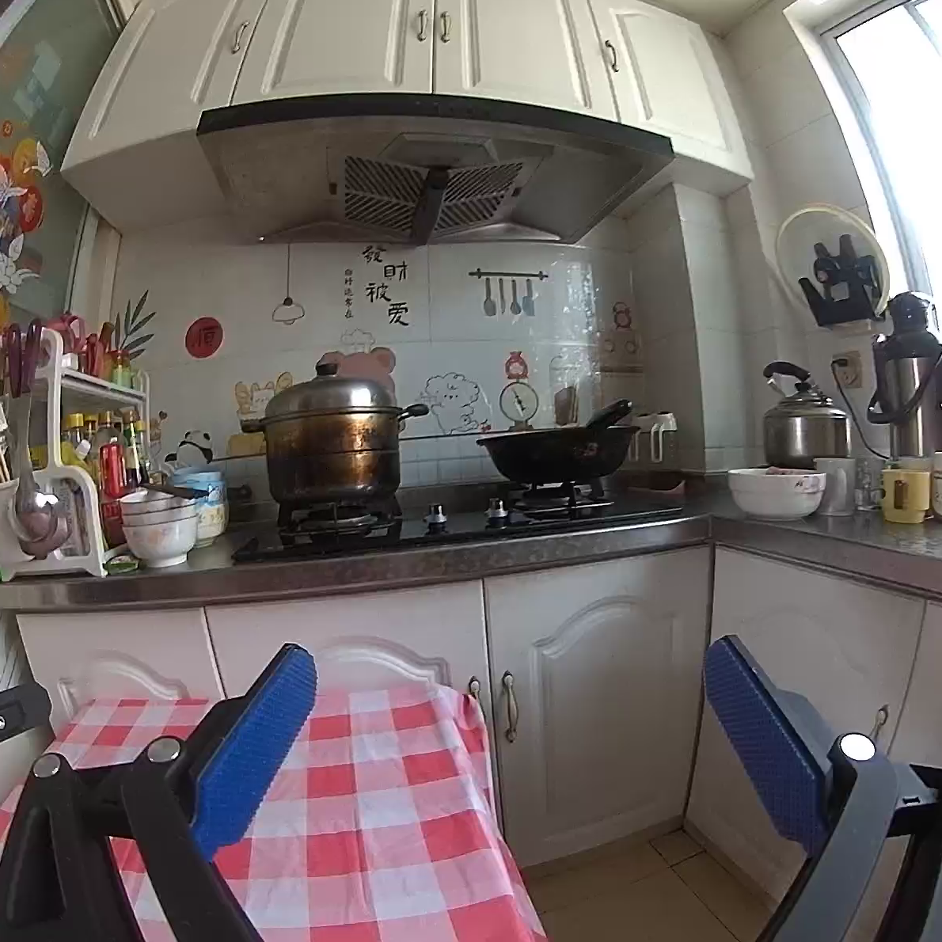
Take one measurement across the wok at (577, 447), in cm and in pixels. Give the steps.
True span: about 27.0 cm
Edge pixels: (498, 469), (635, 432)
Span in pixels = sqrt((635 - 498)^2 + (469 - 432)^2) = 142 px
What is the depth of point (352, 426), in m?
0.765
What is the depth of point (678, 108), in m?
0.832
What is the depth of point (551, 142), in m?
0.701
